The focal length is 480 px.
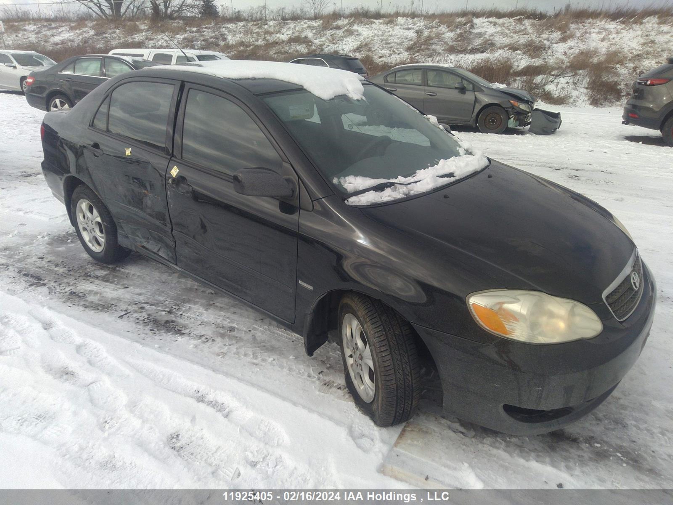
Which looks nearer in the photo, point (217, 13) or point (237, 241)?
point (237, 241)

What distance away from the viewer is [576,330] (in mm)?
2049

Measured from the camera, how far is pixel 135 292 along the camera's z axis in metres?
3.86

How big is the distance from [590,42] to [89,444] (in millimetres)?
26363

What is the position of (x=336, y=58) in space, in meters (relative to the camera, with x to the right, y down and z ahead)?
(0.01, -6.24, 15.45)

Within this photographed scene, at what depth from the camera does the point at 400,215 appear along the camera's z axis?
2441mm

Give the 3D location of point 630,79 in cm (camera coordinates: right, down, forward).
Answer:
(1067, -629, 1745)

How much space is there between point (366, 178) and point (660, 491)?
201cm

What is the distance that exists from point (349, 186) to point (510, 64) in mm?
20081

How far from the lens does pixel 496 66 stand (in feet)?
63.6

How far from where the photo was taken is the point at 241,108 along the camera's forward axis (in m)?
2.86

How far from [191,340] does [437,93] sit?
9.24 m

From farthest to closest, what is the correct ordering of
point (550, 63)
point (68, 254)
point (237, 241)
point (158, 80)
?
1. point (550, 63)
2. point (68, 254)
3. point (158, 80)
4. point (237, 241)

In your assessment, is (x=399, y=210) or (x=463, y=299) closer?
(x=463, y=299)

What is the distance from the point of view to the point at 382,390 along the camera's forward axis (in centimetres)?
234

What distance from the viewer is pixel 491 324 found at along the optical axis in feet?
6.71

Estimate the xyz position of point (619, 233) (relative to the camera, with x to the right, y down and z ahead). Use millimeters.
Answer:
(1625, -110, 2760)

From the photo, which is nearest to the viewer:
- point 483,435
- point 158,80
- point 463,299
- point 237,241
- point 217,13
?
point 463,299

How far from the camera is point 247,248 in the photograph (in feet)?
9.41

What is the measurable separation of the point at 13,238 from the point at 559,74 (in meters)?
19.2

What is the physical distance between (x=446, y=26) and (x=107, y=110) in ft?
92.0

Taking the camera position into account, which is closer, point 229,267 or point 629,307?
point 629,307

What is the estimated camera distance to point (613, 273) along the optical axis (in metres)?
2.33
